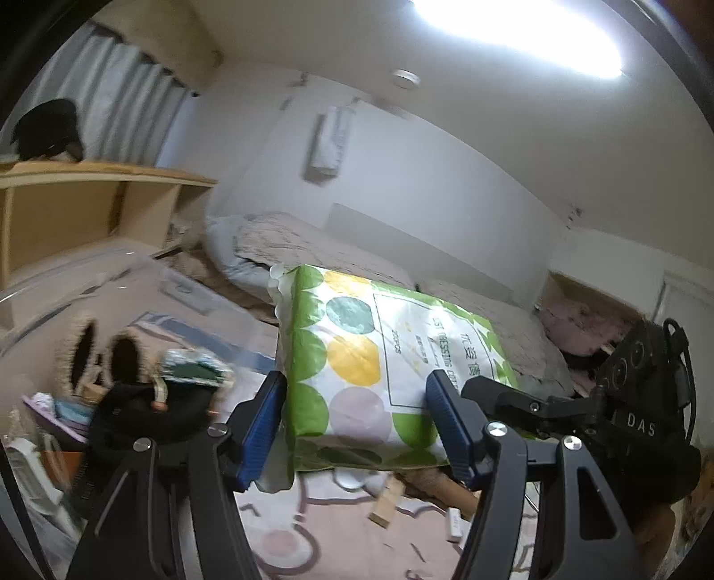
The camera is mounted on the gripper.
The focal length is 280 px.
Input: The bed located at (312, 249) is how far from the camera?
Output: approximately 35.2 in
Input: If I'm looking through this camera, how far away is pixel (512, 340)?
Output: approximately 40.6 in
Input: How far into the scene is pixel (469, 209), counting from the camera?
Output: approximately 49.4 in
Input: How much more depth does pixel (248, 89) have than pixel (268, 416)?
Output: approximately 32.3 in
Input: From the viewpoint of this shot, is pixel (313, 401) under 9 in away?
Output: yes
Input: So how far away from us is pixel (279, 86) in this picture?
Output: approximately 36.7 in
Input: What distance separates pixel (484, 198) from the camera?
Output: approximately 48.9 in
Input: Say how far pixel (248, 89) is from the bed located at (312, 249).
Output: approximately 35.5 in
